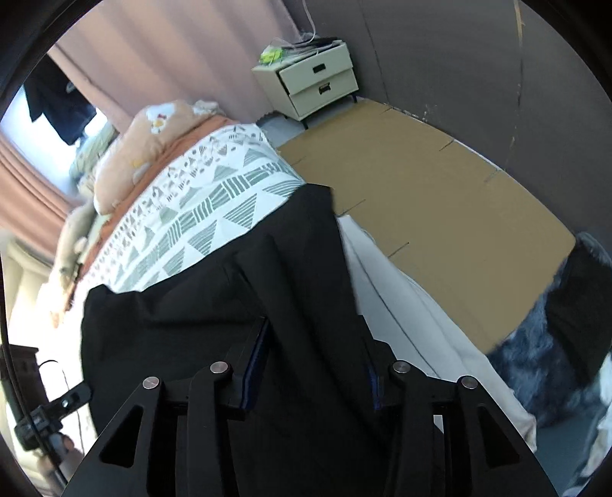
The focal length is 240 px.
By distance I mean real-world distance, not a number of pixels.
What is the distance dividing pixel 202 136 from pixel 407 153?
31.54 inches

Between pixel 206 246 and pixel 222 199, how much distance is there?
0.10m

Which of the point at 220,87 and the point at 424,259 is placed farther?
the point at 220,87

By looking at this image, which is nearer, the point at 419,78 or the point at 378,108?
the point at 419,78

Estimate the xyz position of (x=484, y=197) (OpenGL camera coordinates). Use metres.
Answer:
(0.627, 0.234, -0.645)

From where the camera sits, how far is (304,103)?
1.06 metres

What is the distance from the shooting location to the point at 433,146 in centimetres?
82.5

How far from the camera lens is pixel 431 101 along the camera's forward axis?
2.525 ft

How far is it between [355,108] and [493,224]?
1.01m

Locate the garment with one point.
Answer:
(229, 306)

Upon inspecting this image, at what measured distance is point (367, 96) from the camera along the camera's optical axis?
3.760 feet

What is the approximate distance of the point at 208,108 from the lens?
751mm

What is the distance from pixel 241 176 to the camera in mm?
417

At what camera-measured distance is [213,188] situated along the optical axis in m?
0.43

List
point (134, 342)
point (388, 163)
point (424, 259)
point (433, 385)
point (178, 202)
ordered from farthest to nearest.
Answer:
point (388, 163) > point (424, 259) > point (178, 202) > point (134, 342) > point (433, 385)

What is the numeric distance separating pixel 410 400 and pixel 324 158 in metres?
1.10

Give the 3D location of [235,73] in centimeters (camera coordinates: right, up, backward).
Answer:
(-44.2, 115.5, -103.4)

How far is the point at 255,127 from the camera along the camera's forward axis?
0.60 m
